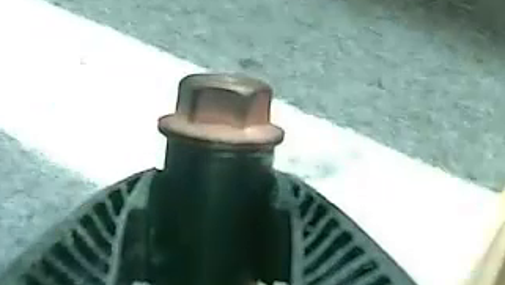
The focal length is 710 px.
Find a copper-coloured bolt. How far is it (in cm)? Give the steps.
Position in the image: (222, 107)
Endpoints: (221, 74), (221, 145)
Span in pixels = 145 - 74 = 71 px
Real span ~ 1.1 cm
Distance from the camera = focal length * real span / span in pixels = 710 * 1.1 / 71 = 11.0 cm
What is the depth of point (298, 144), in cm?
29.6
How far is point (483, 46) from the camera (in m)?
0.371
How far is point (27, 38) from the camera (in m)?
0.316
